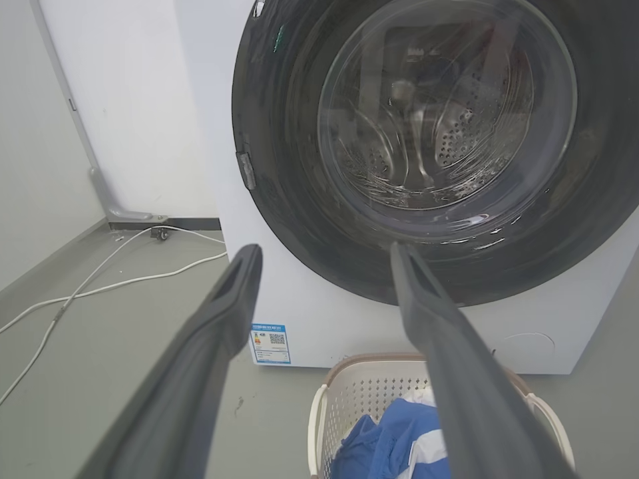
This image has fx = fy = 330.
From where this photo was taken, how far away is the spot at (361, 265) (millimetres)? Number only.
456
What distance is the steel drum seen at (450, 134) from the camera at (millimetres)? Number only.
420
How far is the spot at (112, 159) from where the picture was taken (millimetres)? Number only.
1104
please estimate depth for the spot at (578, 401)
Use millimetres. Number only.
558
How much distance separates the camera from the spot at (363, 265) (millimetres)? Number only.
456
Measure how much further back the spot at (2, 211) is relative to the spot at (625, 106). Use millimetres. Number only.
528
